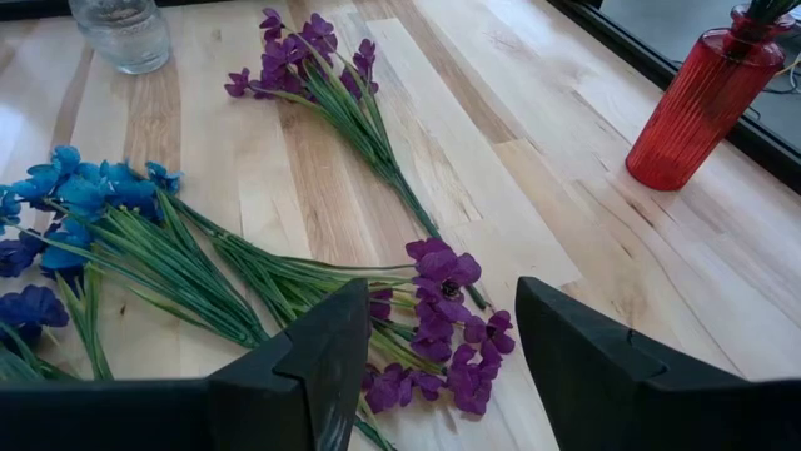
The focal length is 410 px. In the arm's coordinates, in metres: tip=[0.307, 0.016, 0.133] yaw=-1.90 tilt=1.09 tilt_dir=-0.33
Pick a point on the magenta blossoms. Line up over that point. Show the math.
Magenta blossoms: pixel (441, 268)
Spot straight below the gripper: (426, 439)
Offset right in the image: about 0.006 m
Offset up in the image: about 0.057 m
Image right, in the arm's axes = (cos(yaw), sin(yaw)) = (cos(-1.90), sin(-1.90)) = (-0.323, -0.946)
Image up, in the arm's axes = (-sin(yaw), cos(yaw)) = (0.946, -0.323)
Move = offset right * image right + offset up * image up = 0.006 * (-0.323, -0.946) + 0.057 * (0.946, -0.323) = (0.052, -0.024) m
Target = tip + move = (0.307, 0.016) + (0.052, -0.024) = (0.359, -0.008) m
Length of the move = sqrt(0.052^2 + (-0.024)^2) = 0.057 m
Already lined up (within 0.02 m)? 0.057 >= 0.02, so no
